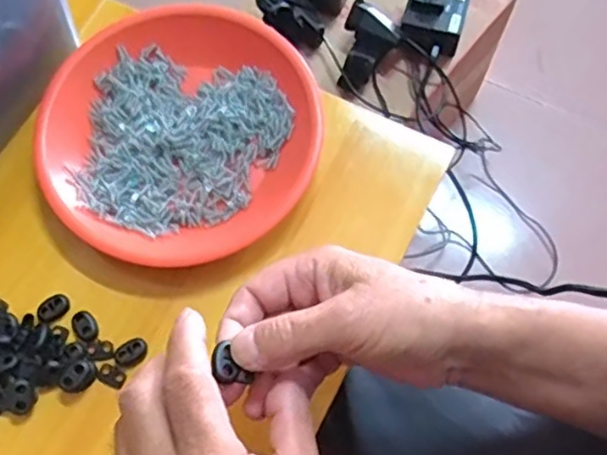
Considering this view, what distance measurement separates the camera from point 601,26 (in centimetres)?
146.2

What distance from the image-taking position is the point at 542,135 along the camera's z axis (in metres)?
1.06

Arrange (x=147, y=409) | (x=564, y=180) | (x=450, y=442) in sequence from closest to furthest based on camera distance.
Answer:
(x=147, y=409) → (x=450, y=442) → (x=564, y=180)

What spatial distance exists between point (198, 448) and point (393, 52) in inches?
24.92

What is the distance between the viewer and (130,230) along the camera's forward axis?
1.412ft

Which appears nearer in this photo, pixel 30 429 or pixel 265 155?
pixel 30 429

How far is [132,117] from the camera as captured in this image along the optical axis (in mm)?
464

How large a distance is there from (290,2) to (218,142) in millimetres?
398

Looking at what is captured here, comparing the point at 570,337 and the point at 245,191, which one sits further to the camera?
the point at 245,191

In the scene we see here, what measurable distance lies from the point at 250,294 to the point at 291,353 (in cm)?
4.8

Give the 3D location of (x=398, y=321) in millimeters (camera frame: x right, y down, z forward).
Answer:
(45, 44, 298)

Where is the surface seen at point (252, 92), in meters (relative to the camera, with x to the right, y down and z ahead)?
(-0.037, -0.096, 0.465)

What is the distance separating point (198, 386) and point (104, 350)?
16.8cm

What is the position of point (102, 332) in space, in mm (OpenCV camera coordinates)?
(-134, 70, 420)

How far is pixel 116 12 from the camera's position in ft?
1.68

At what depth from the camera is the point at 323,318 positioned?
30.1 cm

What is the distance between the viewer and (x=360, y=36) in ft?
2.54

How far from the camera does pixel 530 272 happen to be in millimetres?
964

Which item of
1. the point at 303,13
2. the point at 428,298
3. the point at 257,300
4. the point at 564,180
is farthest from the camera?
the point at 564,180

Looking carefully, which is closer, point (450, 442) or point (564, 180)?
point (450, 442)

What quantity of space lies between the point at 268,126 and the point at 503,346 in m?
0.23

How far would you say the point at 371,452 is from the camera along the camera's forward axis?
44.7 centimetres

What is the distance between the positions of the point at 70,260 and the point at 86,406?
0.10m
